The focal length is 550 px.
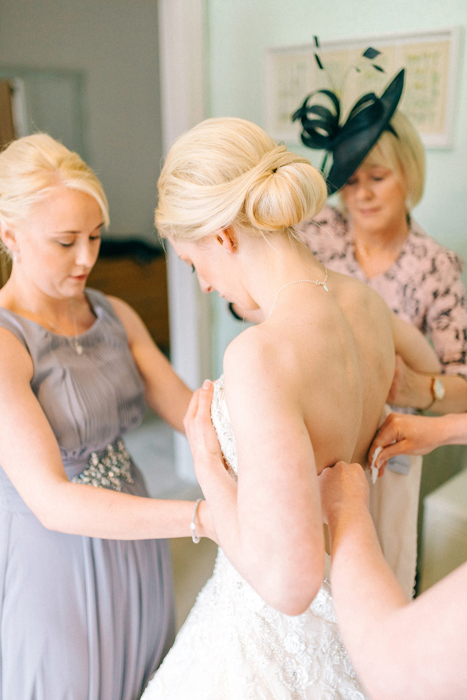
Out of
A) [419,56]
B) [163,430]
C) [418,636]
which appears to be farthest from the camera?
[163,430]

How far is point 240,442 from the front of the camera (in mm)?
753

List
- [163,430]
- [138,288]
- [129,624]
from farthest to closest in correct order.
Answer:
[138,288] → [163,430] → [129,624]

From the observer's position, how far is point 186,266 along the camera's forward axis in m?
2.72

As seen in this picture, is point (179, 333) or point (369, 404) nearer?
point (369, 404)

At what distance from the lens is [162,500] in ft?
3.62

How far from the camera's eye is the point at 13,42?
4379mm

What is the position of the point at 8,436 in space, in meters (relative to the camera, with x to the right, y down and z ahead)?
(-0.44, 0.17, 1.08)

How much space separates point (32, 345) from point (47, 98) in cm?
428

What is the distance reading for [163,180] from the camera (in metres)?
1.00

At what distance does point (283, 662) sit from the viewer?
962mm

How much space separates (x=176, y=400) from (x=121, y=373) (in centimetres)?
19

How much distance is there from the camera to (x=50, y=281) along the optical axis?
4.24 feet

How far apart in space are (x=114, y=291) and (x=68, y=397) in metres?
3.31

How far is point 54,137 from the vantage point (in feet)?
15.9

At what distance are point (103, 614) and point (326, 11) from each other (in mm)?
2041

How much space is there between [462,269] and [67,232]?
110 cm

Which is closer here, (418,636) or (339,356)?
(418,636)

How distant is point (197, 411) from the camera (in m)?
1.07

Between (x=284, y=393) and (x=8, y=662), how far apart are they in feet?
3.06

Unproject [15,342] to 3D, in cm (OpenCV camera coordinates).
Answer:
(-47, -2, 117)

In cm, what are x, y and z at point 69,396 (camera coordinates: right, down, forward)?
(-37, 11, 124)

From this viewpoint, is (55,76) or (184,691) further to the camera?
(55,76)
